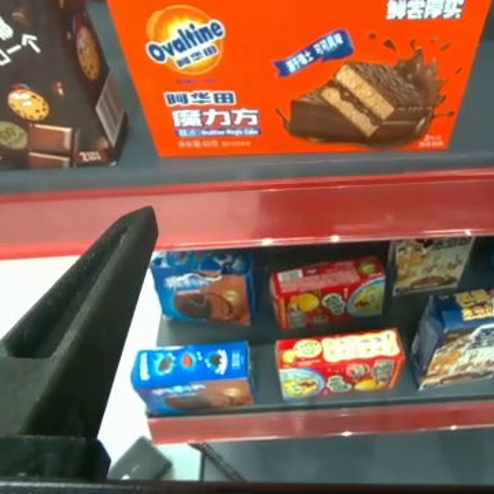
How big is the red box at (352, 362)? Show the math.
Real size ≈ 15.2 cm
Endpoints: (279, 370), (404, 357)
Size in the image = √((404 - 279)² + (370 - 357)²) = 126 px
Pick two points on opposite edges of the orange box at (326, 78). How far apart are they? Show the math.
Real size ≈ 17.0 cm
Endpoints: (133, 78), (467, 78)
Size in the image = 467 - 133 = 334 px
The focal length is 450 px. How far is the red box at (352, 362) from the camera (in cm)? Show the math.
Depth = focal length · real size / size in the image = 450 · 15.2 / 126 = 54.3 cm
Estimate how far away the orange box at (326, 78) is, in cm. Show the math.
Depth = focal length · real size / size in the image = 450 · 17.0 / 334 = 22.9 cm
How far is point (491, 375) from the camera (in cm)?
58.9
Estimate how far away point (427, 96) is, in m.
0.23
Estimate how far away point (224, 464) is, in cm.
88.7
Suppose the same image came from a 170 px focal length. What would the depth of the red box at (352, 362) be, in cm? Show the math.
Depth = focal length · real size / size in the image = 170 · 15.2 / 126 = 20.5 cm
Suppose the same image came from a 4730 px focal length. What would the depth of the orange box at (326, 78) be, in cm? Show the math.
Depth = focal length · real size / size in the image = 4730 · 17.0 / 334 = 240.7 cm
